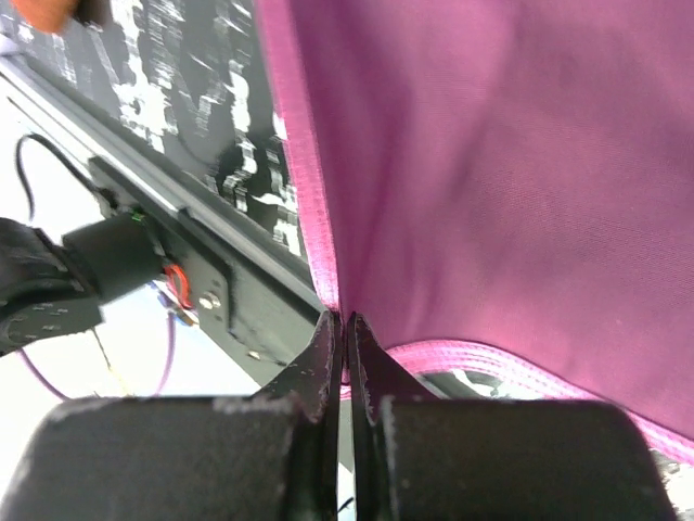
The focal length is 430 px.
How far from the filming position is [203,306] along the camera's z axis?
35.6cm

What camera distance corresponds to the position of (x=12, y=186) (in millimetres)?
545

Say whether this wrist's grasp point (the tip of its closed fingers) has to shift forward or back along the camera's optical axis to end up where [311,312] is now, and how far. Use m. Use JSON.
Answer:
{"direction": "forward", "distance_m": 0.120}

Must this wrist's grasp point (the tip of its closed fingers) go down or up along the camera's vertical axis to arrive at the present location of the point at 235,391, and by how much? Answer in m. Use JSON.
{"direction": "down", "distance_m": 0.103}

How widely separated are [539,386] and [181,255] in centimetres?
27.4

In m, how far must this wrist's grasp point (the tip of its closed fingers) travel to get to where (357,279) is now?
0.015

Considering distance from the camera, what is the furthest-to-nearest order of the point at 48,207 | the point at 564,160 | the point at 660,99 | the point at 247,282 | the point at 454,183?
the point at 48,207, the point at 247,282, the point at 454,183, the point at 564,160, the point at 660,99

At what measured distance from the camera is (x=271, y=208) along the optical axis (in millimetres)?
245

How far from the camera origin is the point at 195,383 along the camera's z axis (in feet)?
1.598

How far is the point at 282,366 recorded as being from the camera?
0.320 metres

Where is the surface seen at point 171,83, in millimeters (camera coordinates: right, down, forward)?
(-108, -110, 254)

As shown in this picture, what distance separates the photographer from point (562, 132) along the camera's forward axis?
12.6 centimetres

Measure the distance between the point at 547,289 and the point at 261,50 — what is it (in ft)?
0.528

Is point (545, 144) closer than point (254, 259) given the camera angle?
Yes

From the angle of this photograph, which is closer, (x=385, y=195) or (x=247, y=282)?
(x=385, y=195)

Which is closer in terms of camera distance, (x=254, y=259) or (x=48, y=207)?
(x=254, y=259)

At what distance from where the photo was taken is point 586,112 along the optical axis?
0.393 ft

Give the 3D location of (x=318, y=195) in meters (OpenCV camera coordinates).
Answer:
(-0.010, -0.021, 0.127)

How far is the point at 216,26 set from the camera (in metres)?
0.207

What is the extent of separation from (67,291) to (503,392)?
278 millimetres

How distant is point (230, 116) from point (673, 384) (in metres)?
0.232

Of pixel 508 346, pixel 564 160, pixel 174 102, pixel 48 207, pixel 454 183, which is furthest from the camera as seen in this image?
pixel 48 207

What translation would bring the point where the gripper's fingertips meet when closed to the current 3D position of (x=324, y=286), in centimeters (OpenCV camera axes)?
(-0.7, -1.3, -1.6)

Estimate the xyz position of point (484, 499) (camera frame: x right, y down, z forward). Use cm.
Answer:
(0.9, 1.6, 2.9)

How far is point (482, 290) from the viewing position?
0.167 m

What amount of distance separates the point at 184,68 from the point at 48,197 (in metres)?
0.441

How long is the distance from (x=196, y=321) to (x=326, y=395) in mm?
349
